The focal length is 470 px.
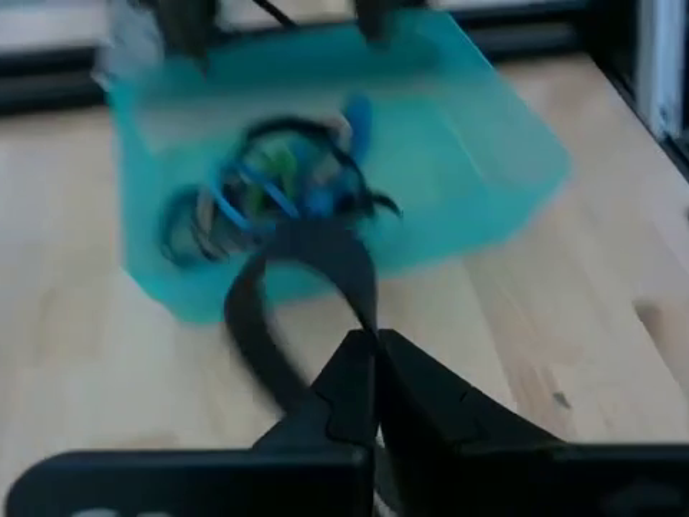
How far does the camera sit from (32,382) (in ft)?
0.850

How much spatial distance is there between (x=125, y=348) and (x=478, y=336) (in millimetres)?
211

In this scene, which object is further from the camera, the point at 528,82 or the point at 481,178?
the point at 528,82

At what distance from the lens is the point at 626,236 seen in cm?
32.2

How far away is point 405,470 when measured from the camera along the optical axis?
3.05 inches

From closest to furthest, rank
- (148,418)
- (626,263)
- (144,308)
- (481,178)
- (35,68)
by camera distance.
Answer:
(148,418), (144,308), (626,263), (481,178), (35,68)

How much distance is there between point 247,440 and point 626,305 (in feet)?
0.792

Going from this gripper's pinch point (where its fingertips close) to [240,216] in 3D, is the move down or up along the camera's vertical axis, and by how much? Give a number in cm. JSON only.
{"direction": "up", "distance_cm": 4.8}

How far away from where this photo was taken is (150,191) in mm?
324

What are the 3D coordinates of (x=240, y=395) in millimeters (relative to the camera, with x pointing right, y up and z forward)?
(-59, -77, 258)

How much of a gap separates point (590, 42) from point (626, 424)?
34.2cm

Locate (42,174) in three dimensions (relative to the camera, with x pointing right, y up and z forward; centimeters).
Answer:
(-23.5, 6.5, 34.9)

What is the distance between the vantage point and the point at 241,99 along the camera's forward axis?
1.271ft

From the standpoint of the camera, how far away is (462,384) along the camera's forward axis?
76mm

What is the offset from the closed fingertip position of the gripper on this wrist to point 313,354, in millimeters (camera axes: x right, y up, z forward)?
(-24, -36, 163)

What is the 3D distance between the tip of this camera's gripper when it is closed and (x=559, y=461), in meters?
0.075

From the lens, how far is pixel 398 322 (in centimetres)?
28.5

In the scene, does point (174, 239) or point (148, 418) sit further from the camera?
point (174, 239)

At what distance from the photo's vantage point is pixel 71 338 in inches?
10.82

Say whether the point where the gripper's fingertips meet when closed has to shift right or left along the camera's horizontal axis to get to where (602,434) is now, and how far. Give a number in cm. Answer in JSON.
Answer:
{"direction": "right", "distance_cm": 13.1}

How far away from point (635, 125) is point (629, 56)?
2.81 inches

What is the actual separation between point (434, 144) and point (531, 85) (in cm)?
11.9

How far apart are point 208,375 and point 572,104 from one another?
36.0 centimetres

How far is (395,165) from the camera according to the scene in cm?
35.7

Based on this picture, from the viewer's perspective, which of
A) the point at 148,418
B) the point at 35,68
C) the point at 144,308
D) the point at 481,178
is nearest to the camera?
the point at 148,418

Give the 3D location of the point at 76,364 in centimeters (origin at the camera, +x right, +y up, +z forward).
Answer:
(-15.8, -6.2, 26.6)
